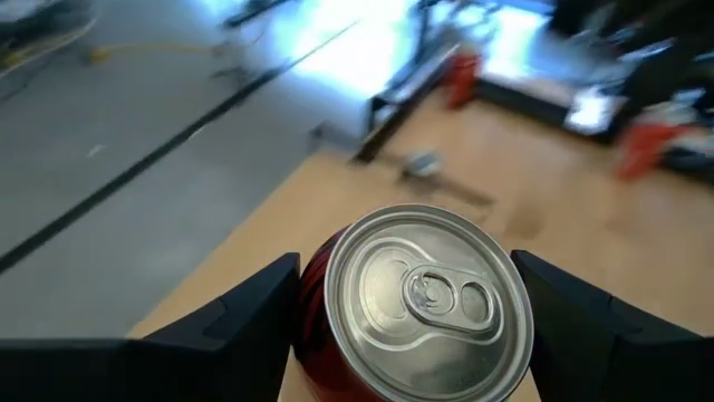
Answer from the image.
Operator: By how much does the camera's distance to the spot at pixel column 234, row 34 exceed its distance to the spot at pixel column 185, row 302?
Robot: 2308 mm
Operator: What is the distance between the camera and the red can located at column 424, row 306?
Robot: 88 mm
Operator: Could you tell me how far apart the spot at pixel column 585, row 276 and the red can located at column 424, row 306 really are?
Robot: 521 mm
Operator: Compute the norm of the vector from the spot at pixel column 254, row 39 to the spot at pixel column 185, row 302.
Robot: 2715 mm
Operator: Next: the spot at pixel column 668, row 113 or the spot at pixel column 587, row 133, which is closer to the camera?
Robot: the spot at pixel column 668, row 113
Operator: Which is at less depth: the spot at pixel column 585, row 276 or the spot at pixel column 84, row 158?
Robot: the spot at pixel column 585, row 276
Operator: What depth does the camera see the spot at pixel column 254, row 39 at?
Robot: 2611 mm
